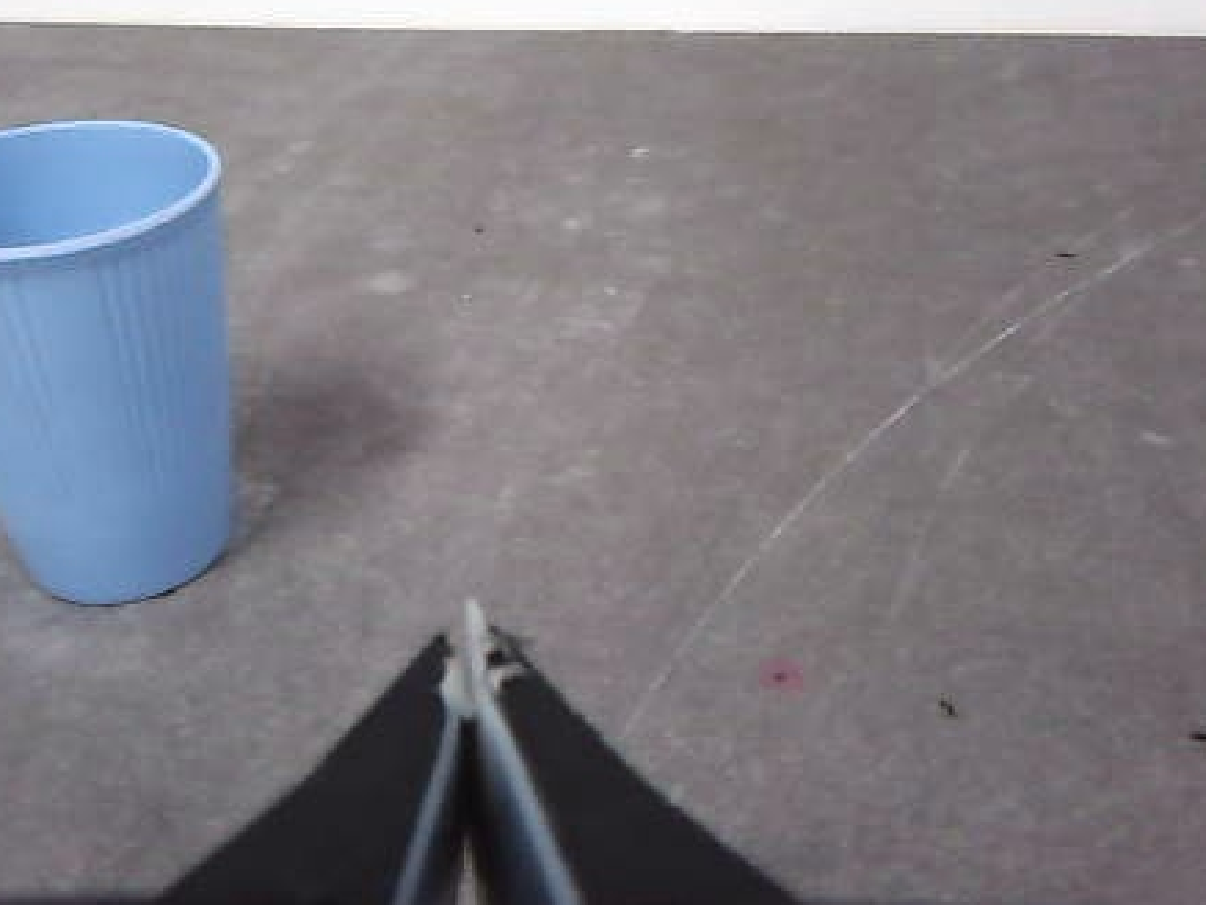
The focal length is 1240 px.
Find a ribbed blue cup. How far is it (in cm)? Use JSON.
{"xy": [48, 255], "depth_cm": 24.8}
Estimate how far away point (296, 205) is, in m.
0.547
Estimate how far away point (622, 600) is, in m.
0.322
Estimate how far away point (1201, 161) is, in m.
0.535
